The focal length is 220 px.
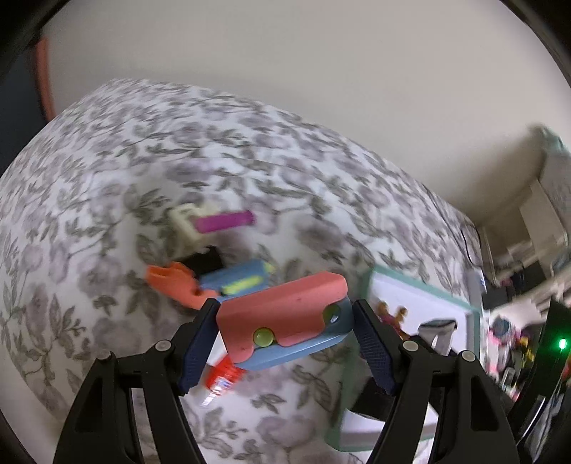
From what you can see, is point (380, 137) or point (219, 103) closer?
point (219, 103)

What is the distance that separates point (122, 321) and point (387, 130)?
597 millimetres

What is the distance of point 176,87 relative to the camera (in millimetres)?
407

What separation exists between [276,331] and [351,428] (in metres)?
0.21

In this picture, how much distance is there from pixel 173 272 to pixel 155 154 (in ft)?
0.77

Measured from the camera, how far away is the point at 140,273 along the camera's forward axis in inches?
8.22

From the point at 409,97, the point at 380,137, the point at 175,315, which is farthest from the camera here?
the point at 380,137

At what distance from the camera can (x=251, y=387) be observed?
189 millimetres

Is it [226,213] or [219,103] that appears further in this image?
[219,103]

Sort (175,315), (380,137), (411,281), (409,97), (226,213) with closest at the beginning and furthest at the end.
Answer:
(175,315) → (226,213) → (411,281) → (409,97) → (380,137)

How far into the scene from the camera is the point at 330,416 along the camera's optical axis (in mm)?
190

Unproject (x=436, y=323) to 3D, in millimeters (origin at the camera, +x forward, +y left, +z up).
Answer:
(158, -141, -72)

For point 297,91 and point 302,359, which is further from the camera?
point 297,91

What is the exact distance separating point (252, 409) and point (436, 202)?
56.5cm

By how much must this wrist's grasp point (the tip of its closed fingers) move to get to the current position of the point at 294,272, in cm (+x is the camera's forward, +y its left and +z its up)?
(13.2, -1.2, 0.2)

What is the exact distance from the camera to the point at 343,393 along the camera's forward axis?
7.49 inches

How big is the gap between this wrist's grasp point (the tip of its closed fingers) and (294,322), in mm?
28

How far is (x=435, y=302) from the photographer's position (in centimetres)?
29.8

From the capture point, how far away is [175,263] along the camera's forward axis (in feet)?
0.63

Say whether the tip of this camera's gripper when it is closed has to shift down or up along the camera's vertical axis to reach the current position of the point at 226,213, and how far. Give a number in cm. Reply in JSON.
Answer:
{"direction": "up", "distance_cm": 7.2}

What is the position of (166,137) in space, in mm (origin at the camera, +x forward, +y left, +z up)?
(315, 210, 193)

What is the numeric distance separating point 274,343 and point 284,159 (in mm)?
316

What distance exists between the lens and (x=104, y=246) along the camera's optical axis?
0.676 feet

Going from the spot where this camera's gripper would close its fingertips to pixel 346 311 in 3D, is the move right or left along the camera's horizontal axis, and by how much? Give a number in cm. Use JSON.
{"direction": "right", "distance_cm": 3.3}

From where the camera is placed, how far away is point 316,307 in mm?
105

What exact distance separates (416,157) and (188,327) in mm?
579

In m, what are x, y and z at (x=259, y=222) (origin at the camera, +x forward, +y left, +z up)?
(0.283, 0.033, 0.030)
